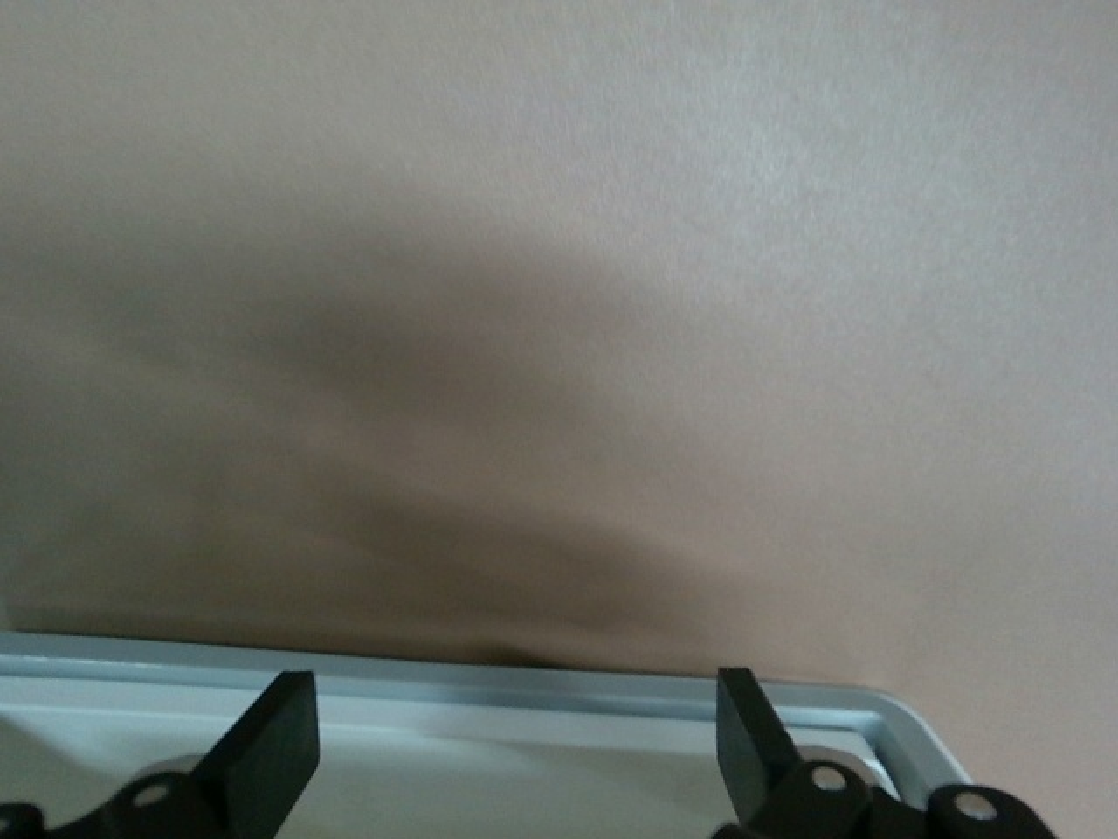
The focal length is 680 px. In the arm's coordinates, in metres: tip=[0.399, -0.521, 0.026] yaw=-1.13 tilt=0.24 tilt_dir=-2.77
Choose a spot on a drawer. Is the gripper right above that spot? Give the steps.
Drawer: at (524, 754)
Where the gripper would land: (529, 613)
Error right in the image ≈ -0.001 m
Error up in the image ≈ -0.027 m
Image right, in the arm's axes = (cos(yaw), sin(yaw)) = (cos(-1.13), sin(-1.13)) = (0.427, -0.904)
Image up, in the arm's axes = (-sin(yaw), cos(yaw)) = (0.904, 0.427)
Move = error right · image right + error up · image up = -0.001 · (0.427, -0.904) + (-0.027) · (0.904, 0.427) = (-0.025, -0.011) m
Goal = tip + move = (0.399, -0.521) + (-0.025, -0.011) = (0.374, -0.532) m
Distance to move = √((-0.025)² + (-0.011)²) = 0.027 m
Lined up (within 0.02 m)? 0.027 ≥ 0.02, so no
